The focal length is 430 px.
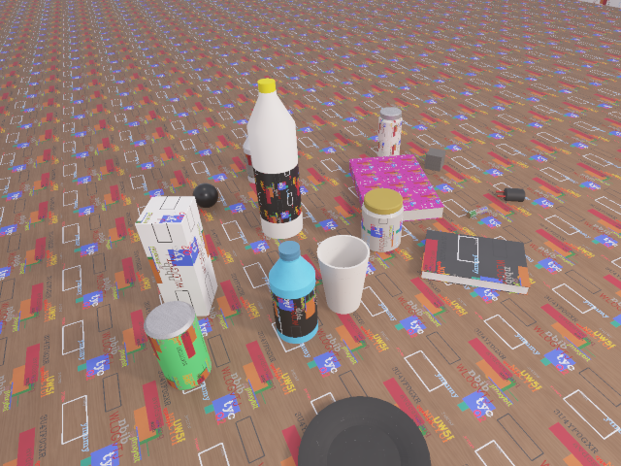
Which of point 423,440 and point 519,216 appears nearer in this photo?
point 423,440

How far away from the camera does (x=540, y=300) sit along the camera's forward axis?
718 millimetres

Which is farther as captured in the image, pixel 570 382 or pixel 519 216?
pixel 519 216

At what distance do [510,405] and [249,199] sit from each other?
68.6cm

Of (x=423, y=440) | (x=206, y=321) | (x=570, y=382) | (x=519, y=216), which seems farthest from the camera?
(x=519, y=216)

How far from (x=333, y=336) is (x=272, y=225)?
0.939ft

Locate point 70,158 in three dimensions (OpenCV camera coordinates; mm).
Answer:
(-671, -208, 1227)

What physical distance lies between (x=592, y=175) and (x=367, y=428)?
881 millimetres

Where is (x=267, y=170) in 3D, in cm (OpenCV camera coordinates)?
(-8.0, -11.6, 79.4)

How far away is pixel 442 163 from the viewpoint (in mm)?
1090

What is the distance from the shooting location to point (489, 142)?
1.195 metres

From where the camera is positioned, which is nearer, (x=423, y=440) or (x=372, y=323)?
(x=423, y=440)

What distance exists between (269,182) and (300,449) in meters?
0.464

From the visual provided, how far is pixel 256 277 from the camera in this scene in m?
0.804

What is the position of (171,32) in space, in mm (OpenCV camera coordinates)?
(-771, -1111, 2404)

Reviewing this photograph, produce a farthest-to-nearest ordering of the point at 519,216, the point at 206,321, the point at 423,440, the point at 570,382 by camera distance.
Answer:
the point at 519,216
the point at 206,321
the point at 570,382
the point at 423,440

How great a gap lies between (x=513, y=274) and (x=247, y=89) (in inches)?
48.18

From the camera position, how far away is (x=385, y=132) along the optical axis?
1087 millimetres

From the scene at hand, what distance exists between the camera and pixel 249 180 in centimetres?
107.9

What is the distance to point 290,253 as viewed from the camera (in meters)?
0.590

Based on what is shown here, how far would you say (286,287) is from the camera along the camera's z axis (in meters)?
0.606

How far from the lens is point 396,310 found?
72.0cm

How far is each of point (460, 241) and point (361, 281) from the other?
0.871 ft
